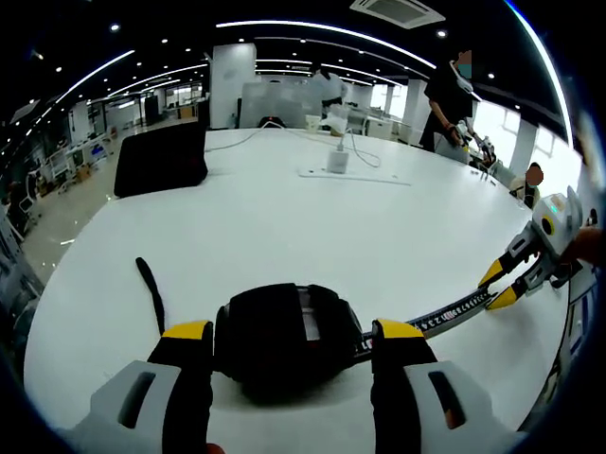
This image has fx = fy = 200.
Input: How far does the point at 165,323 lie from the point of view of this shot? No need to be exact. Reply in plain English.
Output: I'd estimate 150 mm.
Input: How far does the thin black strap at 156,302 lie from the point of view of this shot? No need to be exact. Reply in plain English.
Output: I'd estimate 162 mm.
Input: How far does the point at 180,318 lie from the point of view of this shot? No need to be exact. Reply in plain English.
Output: I'd estimate 160 mm.
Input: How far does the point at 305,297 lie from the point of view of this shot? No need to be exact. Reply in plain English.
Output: I'd estimate 94 mm.
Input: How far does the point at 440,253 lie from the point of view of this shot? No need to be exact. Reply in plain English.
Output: I'd estimate 263 mm.
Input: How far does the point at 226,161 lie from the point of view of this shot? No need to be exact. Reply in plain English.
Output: I'd estimate 504 mm.
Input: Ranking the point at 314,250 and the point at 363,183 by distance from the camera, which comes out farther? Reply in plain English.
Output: the point at 363,183
